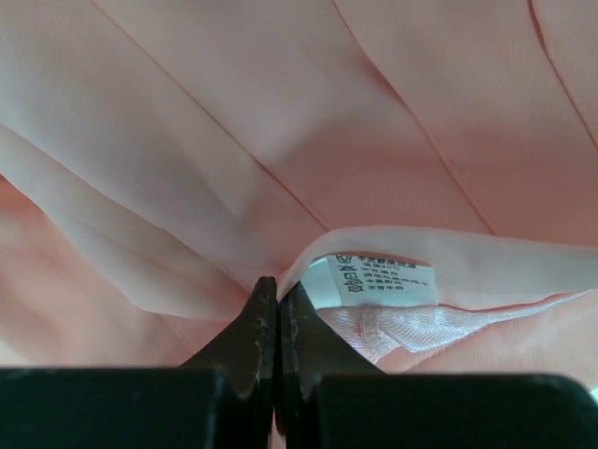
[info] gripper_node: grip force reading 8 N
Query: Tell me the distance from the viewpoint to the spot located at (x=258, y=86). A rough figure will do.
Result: 126 millimeters
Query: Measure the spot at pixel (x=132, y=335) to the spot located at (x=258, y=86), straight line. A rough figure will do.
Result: 100 millimeters
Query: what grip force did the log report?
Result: the log reported a grip force of 8 N.
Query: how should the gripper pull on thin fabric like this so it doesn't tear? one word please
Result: gently
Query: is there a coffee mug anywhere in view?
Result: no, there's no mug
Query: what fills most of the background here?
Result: folds of pinkish fabric
